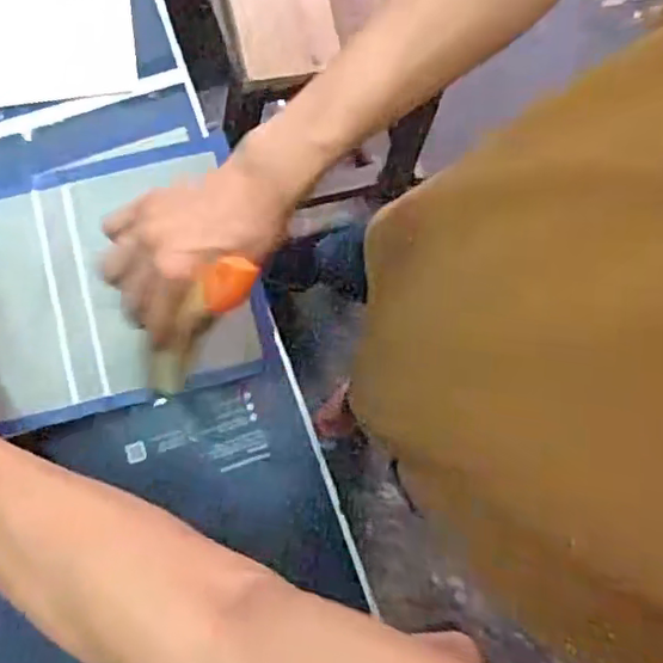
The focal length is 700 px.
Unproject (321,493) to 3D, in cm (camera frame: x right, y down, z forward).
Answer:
(-1.4, 14.1, 66.2)

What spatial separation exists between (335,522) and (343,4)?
66.7 cm

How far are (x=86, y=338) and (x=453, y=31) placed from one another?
385 millimetres

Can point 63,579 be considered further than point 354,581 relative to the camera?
No

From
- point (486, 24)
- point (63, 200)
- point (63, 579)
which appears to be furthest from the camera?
point (63, 200)

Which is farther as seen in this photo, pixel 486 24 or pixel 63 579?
pixel 486 24

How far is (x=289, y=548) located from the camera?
64.5 cm

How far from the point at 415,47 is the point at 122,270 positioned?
8.71 inches

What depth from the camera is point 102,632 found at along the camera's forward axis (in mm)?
292

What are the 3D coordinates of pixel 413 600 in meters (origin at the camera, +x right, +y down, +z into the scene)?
(0.059, 0.209, 0.618)

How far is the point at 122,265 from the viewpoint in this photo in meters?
0.425

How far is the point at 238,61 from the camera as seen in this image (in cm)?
87.2

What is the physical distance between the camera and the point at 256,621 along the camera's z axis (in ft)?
0.955

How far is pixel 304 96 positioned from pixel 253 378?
330 mm

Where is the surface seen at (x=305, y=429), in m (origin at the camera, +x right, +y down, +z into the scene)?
(-0.030, 0.087, 0.678)

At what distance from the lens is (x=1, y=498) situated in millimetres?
341

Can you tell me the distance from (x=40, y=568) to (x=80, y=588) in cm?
2.6

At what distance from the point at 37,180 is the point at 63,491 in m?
0.340

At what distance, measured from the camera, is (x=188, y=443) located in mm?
668

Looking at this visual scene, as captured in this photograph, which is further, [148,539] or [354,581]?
[354,581]

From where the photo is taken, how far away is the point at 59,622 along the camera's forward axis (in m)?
0.299

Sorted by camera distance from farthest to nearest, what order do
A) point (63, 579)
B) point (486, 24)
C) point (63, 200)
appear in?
1. point (63, 200)
2. point (486, 24)
3. point (63, 579)

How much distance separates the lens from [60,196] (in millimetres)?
579
